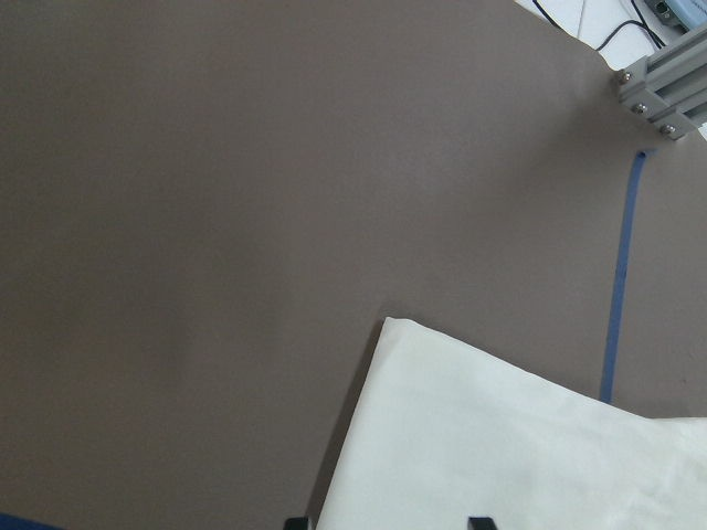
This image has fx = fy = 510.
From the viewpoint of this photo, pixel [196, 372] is 232 mm away.
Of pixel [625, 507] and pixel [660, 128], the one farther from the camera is pixel [660, 128].
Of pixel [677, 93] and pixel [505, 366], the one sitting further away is pixel [677, 93].
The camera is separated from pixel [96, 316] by 221 mm.
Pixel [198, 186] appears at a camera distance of 252 mm.
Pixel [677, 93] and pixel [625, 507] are 289 mm apart.
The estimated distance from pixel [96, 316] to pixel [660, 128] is 421 mm.
